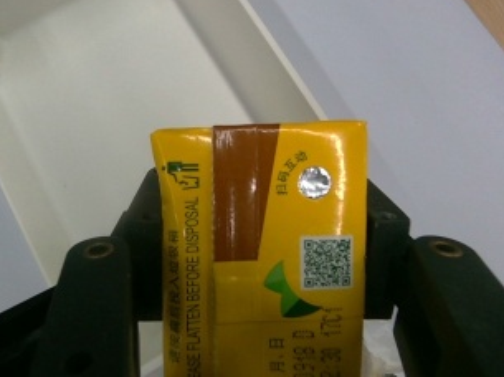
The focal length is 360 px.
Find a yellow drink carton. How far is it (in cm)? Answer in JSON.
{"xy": [258, 229], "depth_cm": 7.4}
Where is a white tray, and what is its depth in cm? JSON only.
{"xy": [129, 86], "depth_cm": 29.5}
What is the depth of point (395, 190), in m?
0.279
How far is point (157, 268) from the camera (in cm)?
7.8
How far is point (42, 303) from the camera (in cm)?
6.9
